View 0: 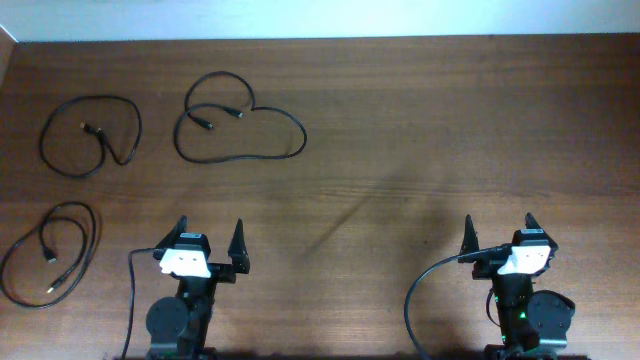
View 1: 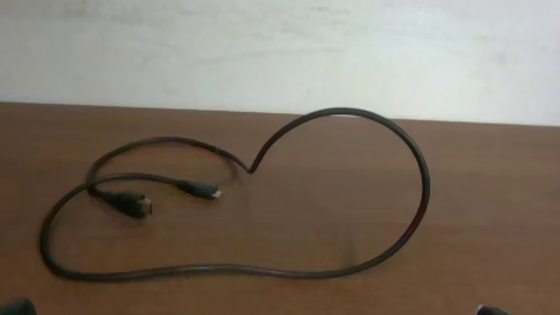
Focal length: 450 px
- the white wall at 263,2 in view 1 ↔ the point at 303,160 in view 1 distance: 0.21m
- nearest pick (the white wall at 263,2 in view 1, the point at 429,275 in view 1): the point at 429,275 in view 1
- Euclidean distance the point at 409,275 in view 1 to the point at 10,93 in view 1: 0.55m
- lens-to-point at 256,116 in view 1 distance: 0.62m
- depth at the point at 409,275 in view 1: 0.37m
